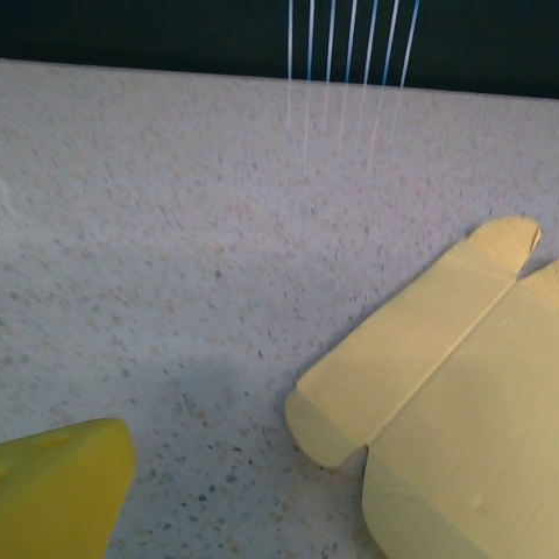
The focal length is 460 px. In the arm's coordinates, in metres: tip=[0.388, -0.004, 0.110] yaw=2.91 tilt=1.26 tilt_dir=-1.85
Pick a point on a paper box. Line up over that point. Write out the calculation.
Paper box: pixel (523, 386)
Spot straight below the gripper: below the picture
Error right in the picture ≈ 0.095 m
Error up in the picture ≈ 0.078 m
Picture right, in the arm's axes = (cos(yaw), sin(yaw)) = (cos(2.91), sin(2.91)) = (-0.973, 0.230)
Picture up, in the arm's axes = (-sin(yaw), cos(yaw)) = (-0.230, -0.973)
Move = error right × picture right + error up × picture up = 0.095 × (-0.973, 0.230) + 0.078 × (-0.230, -0.973) = (-0.110, -0.054) m
Target = tip + move = (0.388, -0.004) + (-0.110, -0.054) = (0.278, -0.058) m
Distance to move = √((-0.110)² + (-0.054)²) = 0.123 m
Lined up already (within 0.02 m)? 0.123 ≥ 0.02, so no
